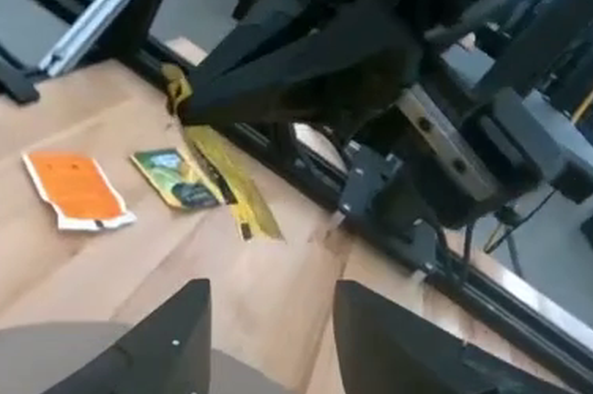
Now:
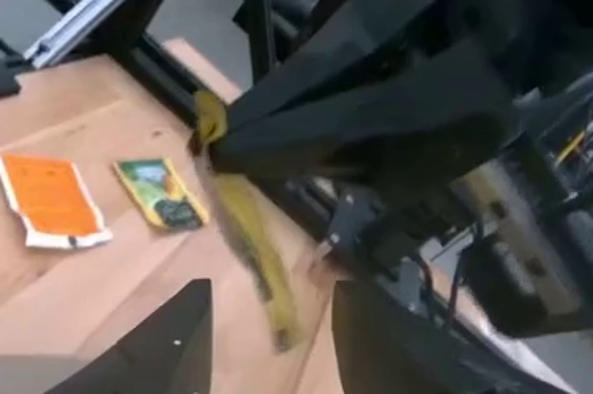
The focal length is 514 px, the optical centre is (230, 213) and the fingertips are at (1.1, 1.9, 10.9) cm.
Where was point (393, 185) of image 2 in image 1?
[342, 118]
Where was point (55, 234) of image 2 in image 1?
[83, 218]
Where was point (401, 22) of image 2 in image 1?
out of view
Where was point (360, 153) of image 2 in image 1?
[311, 97]
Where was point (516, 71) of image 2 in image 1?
[423, 10]
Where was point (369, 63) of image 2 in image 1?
[301, 24]
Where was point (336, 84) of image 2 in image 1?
[276, 42]
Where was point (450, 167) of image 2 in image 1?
[378, 94]
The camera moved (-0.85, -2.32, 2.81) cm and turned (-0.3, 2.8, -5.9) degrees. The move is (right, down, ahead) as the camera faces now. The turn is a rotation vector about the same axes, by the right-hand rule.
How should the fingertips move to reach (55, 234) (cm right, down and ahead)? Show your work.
Match in image 1: (83, 218)
Lens distortion: small
Without the rotation = (83, 218) rotated by (0.3, -2.8, 5.9) degrees = (56, 199)
Shift in y = 199 - 234 = -35 px
Pixels from centre = 199 - 213 = -14 px
Depth = (focal length · move down - pixels from centre · move ahead) / shift = (514 · (-2.32) - (-14) · 2.81) / (-35) = (-1192.48 - (-39.34)) / (-35) = -1153.14 / (-35) = 32.9 cm
Right of the camera = (x - centre x) · depth / focal length = (55 - 230) · 32.9 / 514 = -11.2 cm
Down from the camera = (y - centre y) · depth / focal length = (234 - 213) · 32.9 / 514 = 1.3 cm
From the fingertips = (right, down, depth) - fingertips = (-11.2, 1.3, 32.9) - (1.1, 1.9, 10.9) = (-12.3, -0.6, 22.0) cm
Between the fingers? no
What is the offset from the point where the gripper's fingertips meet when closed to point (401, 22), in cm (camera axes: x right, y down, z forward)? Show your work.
Match in image 1: out of view, so can't triangulate
Depth ≈ 14.0 cm
Right of the camera = (x - centre x) · depth / focal length = (401 - 230) · 14.0 / 514 = 4.7 cm
Down from the camera = (y - centre y) · depth / focal length = (22 - 213) · 14.0 / 514 = -5.2 cm
From the fingertips = (right, down, depth) - fingertips = (4.7, -5.2, 14.0) - (1.1, 1.9, 10.9) = (3.6, -7.1, 3.1) cm
Between the fingers? no
